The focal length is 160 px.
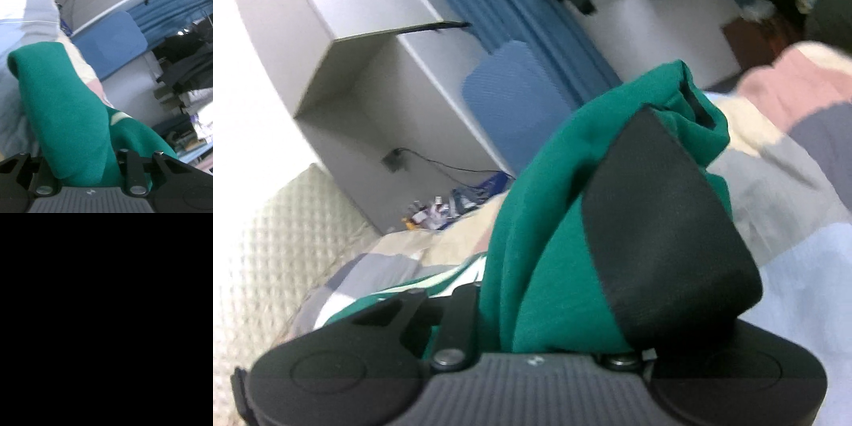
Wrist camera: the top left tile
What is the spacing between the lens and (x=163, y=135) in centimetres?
228.6

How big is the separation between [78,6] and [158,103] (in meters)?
1.861

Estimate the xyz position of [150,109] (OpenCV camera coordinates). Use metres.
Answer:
(0.715, 0.055, 2.484)

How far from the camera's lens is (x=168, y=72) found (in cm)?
125.9

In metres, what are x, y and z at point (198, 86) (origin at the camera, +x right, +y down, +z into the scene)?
(0.755, -0.161, 1.127)

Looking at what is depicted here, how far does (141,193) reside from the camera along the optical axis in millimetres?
60

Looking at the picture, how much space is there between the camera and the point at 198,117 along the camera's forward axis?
1242mm

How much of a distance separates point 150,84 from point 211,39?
1.150 meters

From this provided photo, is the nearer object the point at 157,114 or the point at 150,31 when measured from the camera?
the point at 150,31

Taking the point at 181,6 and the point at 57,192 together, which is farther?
the point at 181,6

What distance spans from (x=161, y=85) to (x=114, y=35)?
1399 millimetres

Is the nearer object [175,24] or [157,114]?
[175,24]

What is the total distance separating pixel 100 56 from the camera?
1.222 meters

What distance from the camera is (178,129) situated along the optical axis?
2.037 meters

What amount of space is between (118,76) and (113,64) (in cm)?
109.7

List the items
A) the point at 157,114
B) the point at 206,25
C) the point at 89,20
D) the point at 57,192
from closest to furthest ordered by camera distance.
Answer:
the point at 57,192 → the point at 89,20 → the point at 206,25 → the point at 157,114

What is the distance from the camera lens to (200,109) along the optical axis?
1.231 meters

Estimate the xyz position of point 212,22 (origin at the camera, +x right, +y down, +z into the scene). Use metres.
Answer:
(1.400, -1.078, 1.487)

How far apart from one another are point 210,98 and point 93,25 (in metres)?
1.288

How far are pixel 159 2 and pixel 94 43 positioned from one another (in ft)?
4.014

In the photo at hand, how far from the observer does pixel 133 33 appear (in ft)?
3.764

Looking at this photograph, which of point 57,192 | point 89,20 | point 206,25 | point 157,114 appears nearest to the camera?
point 57,192

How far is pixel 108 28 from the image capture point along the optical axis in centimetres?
112.8
